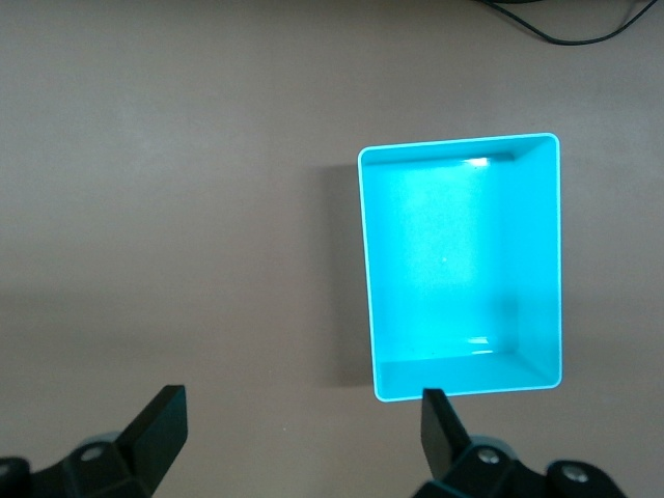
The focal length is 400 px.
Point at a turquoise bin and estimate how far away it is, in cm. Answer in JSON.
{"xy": [462, 213], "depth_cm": 58.4}
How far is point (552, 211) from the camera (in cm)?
48.0
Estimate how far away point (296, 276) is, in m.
0.597
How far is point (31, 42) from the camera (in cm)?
55.7
